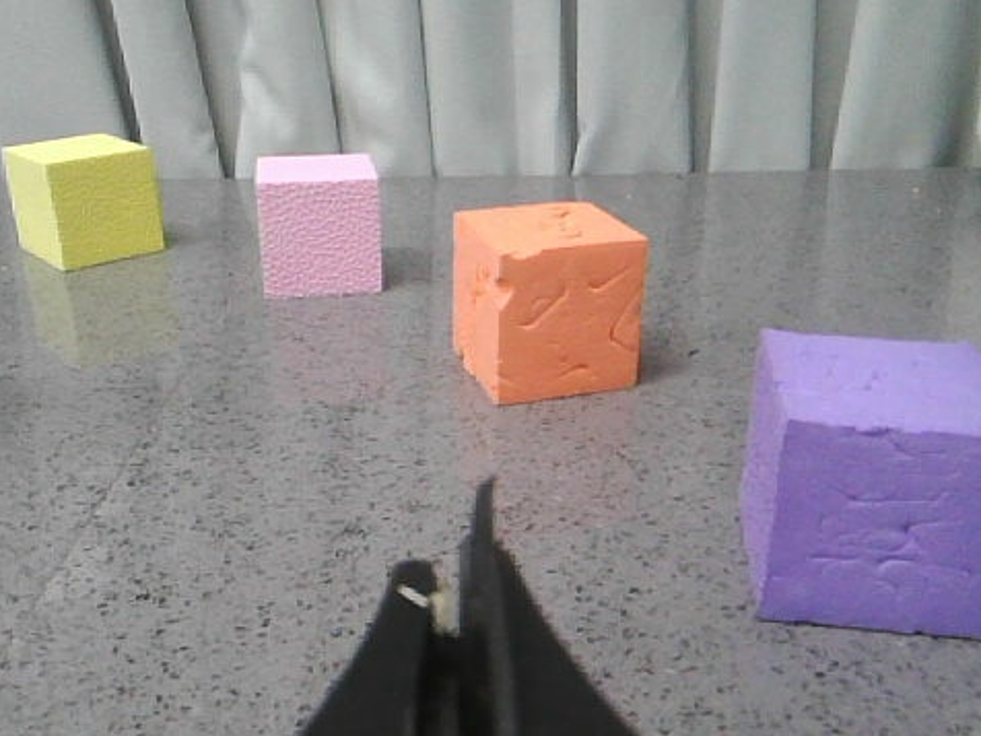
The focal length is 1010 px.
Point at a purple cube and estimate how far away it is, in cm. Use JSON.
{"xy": [887, 477], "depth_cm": 24.7}
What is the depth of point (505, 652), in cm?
9.0
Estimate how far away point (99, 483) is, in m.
0.342
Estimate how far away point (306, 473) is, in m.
0.347
